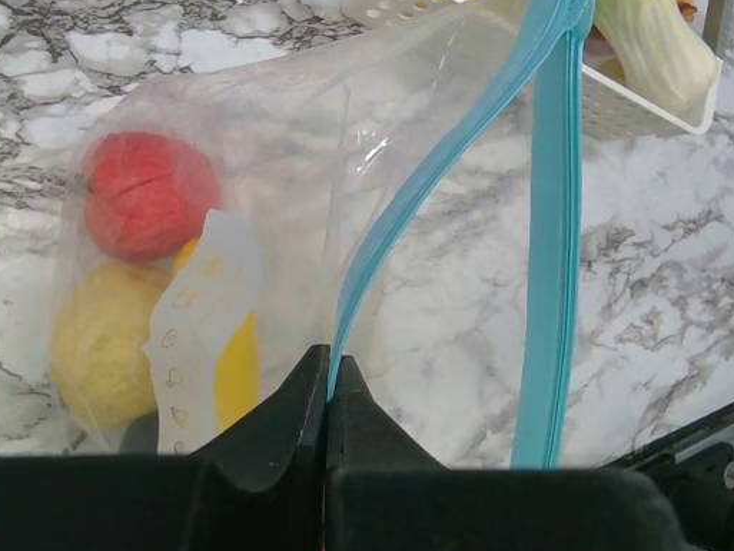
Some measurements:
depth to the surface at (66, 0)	29.4 centimeters
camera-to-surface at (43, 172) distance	29.1 centimeters
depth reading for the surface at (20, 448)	28.8 centimeters
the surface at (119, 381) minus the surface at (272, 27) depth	-8.9 centimeters
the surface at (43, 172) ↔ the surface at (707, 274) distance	59.9 centimeters
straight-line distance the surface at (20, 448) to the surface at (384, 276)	24.1 centimeters
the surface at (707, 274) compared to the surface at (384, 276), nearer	the surface at (384, 276)
